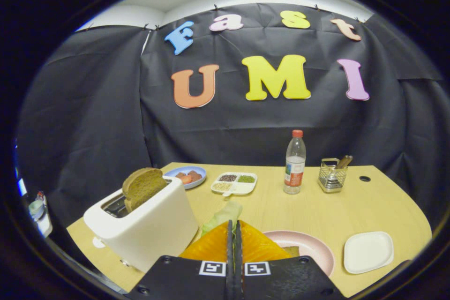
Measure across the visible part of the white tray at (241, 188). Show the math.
Real span ≈ 16.5 cm
Edge pixels: (211, 184), (255, 184)
Span in pixels = 255 - 211 = 44 px
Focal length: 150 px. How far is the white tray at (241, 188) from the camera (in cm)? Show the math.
Distance from the camera = focal length · real span / span in pixels = 150 · 16.5 / 44 = 56.2 cm
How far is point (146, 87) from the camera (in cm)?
78.6
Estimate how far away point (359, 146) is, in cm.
70.1
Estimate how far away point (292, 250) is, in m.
0.228
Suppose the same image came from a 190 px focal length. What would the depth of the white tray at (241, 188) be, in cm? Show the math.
Distance from the camera = focal length · real span / span in pixels = 190 · 16.5 / 44 = 71.2 cm
